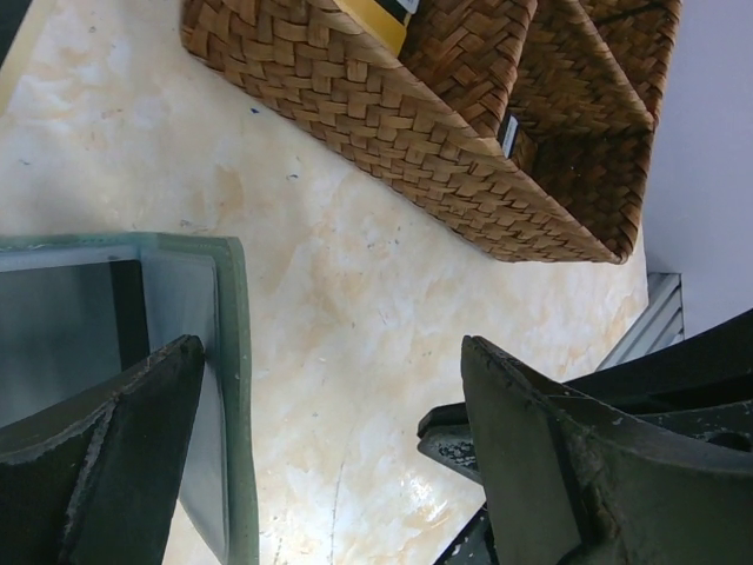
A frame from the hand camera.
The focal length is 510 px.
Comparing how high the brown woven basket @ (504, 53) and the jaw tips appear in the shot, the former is higher.
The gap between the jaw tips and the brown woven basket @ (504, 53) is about 15.3cm.
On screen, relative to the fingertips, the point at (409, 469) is lower.
